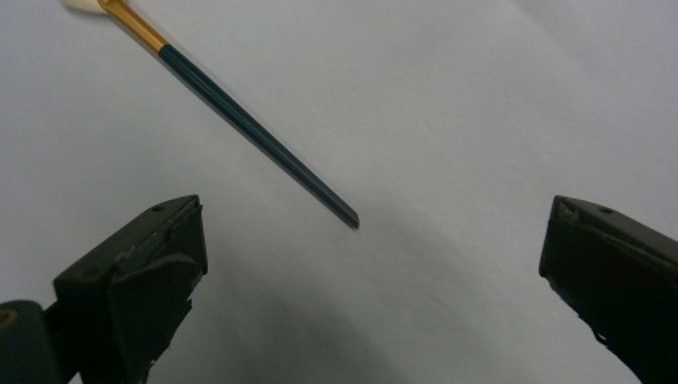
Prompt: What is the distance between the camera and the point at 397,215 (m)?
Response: 0.148 meters.

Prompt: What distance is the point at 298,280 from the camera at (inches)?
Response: 5.7 inches.

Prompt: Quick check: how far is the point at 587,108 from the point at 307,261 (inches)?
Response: 5.6 inches.

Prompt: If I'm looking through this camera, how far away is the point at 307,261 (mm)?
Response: 145 millimeters.

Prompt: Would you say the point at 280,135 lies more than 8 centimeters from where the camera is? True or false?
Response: True.

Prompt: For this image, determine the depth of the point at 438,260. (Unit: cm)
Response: 14.7 centimeters.

